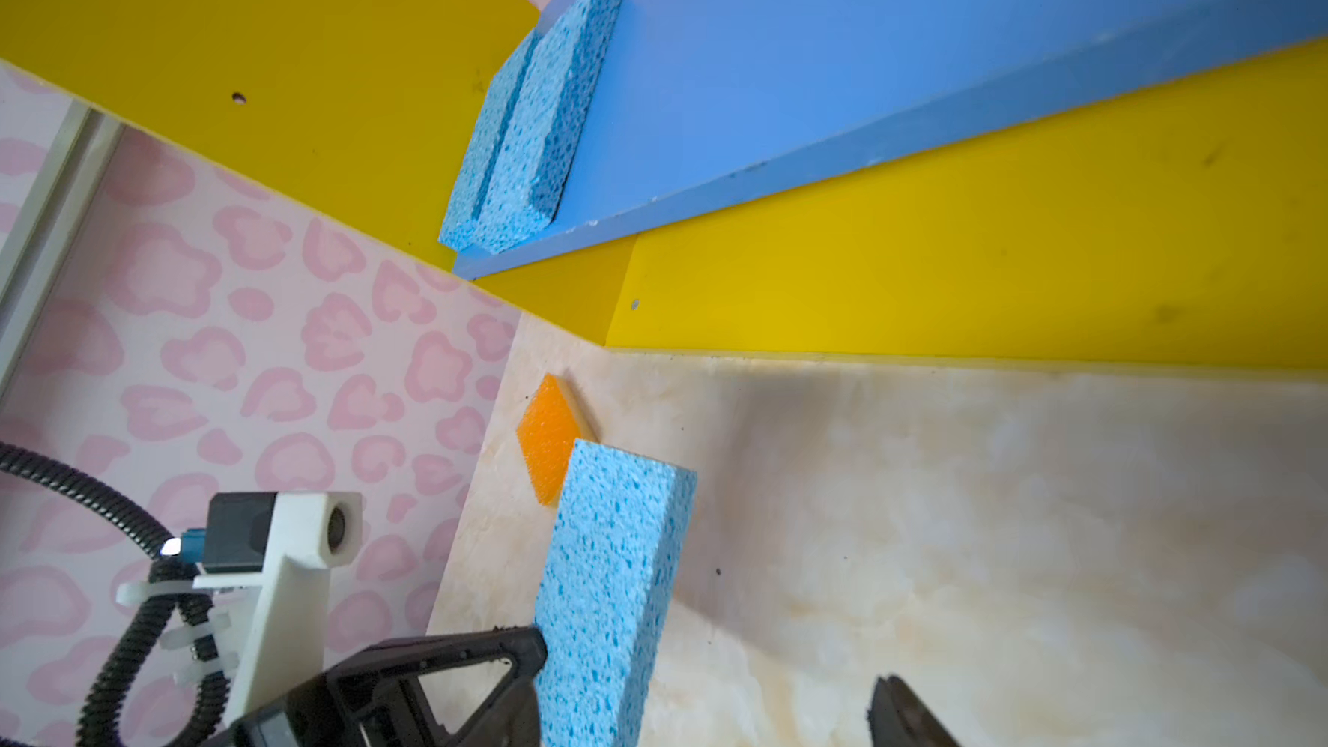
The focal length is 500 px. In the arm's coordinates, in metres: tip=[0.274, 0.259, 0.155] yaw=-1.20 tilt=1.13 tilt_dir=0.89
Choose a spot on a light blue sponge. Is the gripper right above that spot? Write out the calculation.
Light blue sponge: pixel (470, 188)
Going straight down, the gripper lands at: (985, 689)
Offset right in the image ≈ -0.184 m
Offset up in the image ≈ 0.261 m
Image right, in the arm's axes = (cos(yaw), sin(yaw)) = (cos(-1.20), sin(-1.20)) = (0.362, -0.932)
Image up, in the arm's axes = (-sin(yaw), cos(yaw)) = (0.932, 0.362)
Move = offset right * image right + offset up * image up = -0.184 * (0.362, -0.932) + 0.261 * (0.932, 0.362) = (0.177, 0.266) m
Goal = tip + move = (0.274, 0.259) + (0.177, 0.266) = (0.451, 0.525) m
Length of the move = sqrt(0.177^2 + 0.266^2) = 0.320 m
Lined up (within 0.02 m)? 0.320 >= 0.02, so no
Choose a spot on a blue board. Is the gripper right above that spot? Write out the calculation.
Blue board: pixel (779, 79)
Going straight down, the gripper lands at: (985, 689)
Offset right in the image ≈ 0.032 m (as if seen from straight overhead; perspective puts the point's pixel left of the landing spot)
Offset up in the image ≈ 0.139 m
Image right, in the arm's axes = (cos(yaw), sin(yaw)) = (cos(-1.20), sin(-1.20)) = (0.362, -0.932)
Image up, in the arm's axes = (-sin(yaw), cos(yaw)) = (0.932, 0.362)
Move = offset right * image right + offset up * image up = 0.032 * (0.362, -0.932) + 0.139 * (0.932, 0.362) = (0.141, 0.020) m
Goal = tip + move = (0.274, 0.259) + (0.141, 0.020) = (0.415, 0.279) m
Length of the move = sqrt(0.141^2 + 0.020^2) = 0.142 m
Lined up (within 0.02 m)? 0.142 >= 0.02, so no
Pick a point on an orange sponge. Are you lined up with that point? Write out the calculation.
Orange sponge: pixel (554, 422)
Going straight down, the gripper lands at: (985, 689)
Offset right in the image ≈ -0.314 m
Offset up in the image ≈ 0.199 m
Image right, in the arm's axes = (cos(yaw), sin(yaw)) = (cos(-1.20), sin(-1.20)) = (0.362, -0.932)
Image up, in the arm's axes = (-sin(yaw), cos(yaw)) = (0.932, 0.362)
Move = offset right * image right + offset up * image up = -0.314 * (0.362, -0.932) + 0.199 * (0.932, 0.362) = (0.072, 0.365) m
Goal = tip + move = (0.274, 0.259) + (0.072, 0.365) = (0.346, 0.624) m
Length of the move = sqrt(0.072^2 + 0.365^2) = 0.372 m
Lined up (within 0.02 m)? 0.372 >= 0.02, so no
